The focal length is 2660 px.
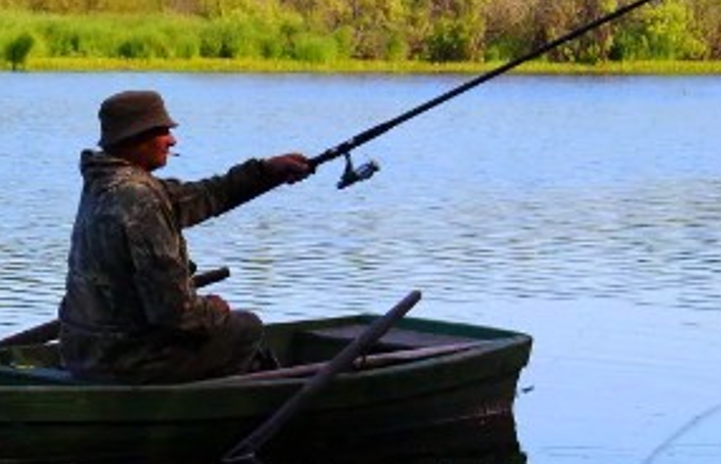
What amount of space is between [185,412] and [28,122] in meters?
22.0

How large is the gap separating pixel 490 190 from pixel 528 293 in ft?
25.9

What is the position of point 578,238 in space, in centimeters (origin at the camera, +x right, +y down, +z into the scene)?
(150, 4, 1843)

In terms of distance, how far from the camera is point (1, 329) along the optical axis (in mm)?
13012

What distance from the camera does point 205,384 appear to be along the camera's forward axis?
30.4 feet

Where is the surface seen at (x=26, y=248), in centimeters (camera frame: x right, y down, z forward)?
(-218, 11, 1729)

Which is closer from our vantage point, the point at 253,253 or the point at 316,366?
the point at 316,366

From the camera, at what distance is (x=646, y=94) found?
40.9 meters

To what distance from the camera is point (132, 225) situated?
9041 millimetres

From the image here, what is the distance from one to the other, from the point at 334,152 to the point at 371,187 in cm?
1302

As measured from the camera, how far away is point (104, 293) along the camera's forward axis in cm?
919

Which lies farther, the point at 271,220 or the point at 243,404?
the point at 271,220

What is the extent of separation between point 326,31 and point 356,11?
0.90 metres

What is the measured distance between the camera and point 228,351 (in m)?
9.58

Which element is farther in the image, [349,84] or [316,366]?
[349,84]

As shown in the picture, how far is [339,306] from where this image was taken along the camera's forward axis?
14.2 meters

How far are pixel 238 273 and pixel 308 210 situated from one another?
5.11 metres

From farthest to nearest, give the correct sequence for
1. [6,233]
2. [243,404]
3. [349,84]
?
1. [349,84]
2. [6,233]
3. [243,404]

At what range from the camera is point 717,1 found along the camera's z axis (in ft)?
168

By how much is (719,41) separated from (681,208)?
3089cm

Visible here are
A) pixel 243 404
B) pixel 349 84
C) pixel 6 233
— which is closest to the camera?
pixel 243 404

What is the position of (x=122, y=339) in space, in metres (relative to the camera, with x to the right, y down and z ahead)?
(-0.83, 0.37, 9.22)

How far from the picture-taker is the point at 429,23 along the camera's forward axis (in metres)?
49.0
